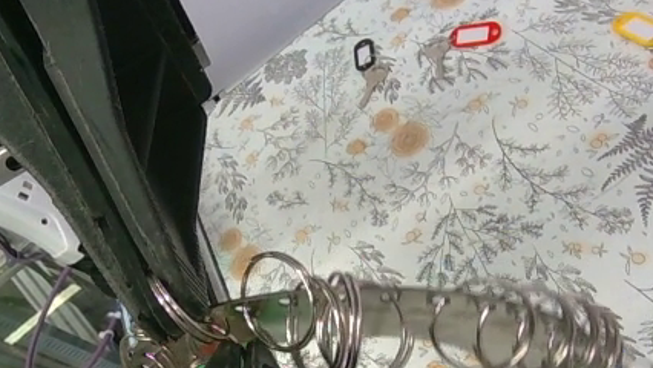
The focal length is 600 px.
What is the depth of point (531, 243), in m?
0.47
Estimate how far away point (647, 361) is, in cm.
39.2
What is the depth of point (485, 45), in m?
0.57
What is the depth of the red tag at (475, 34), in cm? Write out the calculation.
Physical span ≈ 4.7 cm
Edges: (450, 39), (500, 31)
Span in the image = √((500 − 450)² + (39 − 31)²) = 51 px
Depth = focal length × physical span / span in the image = 600 × 4.7 / 51 = 55.3 cm
